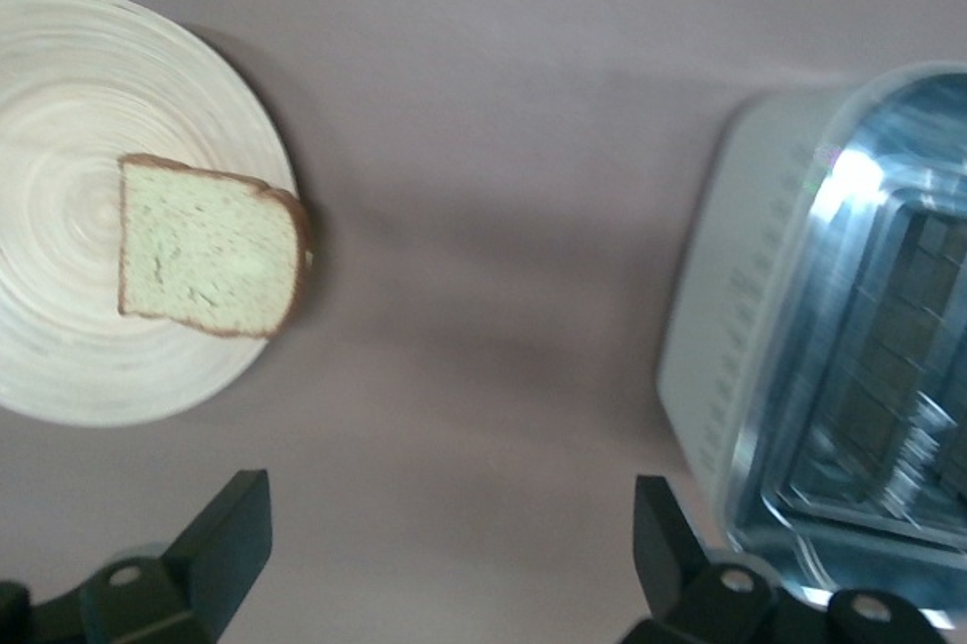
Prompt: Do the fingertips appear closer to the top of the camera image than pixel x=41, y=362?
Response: Nope.

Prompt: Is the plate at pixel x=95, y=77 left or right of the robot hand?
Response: Left.

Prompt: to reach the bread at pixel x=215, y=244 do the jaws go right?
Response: Nope.

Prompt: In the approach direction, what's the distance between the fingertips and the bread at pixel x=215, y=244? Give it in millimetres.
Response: About 283 mm.

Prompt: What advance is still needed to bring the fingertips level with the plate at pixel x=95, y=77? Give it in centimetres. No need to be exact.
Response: About 29 cm.

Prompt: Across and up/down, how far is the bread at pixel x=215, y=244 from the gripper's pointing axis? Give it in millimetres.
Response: 188 mm left; 41 mm up.

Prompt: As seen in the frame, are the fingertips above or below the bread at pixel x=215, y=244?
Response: Below.

